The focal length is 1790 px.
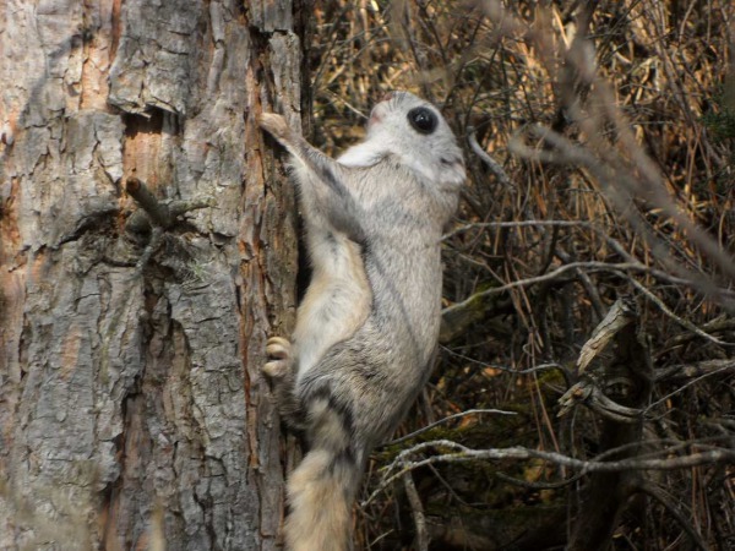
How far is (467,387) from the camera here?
11117mm

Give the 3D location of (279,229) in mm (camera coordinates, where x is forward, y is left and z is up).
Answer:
(6102, 299, 157)

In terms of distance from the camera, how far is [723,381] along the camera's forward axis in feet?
28.7

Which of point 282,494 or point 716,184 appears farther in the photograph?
point 716,184

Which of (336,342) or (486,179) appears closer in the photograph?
(336,342)

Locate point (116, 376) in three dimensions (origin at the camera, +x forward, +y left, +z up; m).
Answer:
(5.07, 0.71, -0.29)

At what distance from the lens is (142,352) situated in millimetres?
5195

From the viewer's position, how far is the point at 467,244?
35.0 feet

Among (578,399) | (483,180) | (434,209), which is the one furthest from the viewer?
(483,180)

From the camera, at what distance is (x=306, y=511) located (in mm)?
5840

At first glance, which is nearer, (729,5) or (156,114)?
(156,114)

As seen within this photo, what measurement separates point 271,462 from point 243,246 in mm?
692

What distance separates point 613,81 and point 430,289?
346 centimetres

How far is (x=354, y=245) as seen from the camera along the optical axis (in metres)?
7.59

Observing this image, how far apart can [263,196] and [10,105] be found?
1057 mm

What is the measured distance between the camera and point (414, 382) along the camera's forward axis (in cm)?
726

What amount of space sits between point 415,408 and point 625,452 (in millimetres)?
2851

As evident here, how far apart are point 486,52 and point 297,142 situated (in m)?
4.86

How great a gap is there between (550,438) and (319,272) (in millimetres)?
2971

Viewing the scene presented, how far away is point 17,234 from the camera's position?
518 centimetres

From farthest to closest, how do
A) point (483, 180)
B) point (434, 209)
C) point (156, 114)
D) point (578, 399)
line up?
1. point (483, 180)
2. point (434, 209)
3. point (578, 399)
4. point (156, 114)

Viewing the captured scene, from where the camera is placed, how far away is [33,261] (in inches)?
202

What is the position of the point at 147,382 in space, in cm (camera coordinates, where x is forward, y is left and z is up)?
(521, 64, -31)
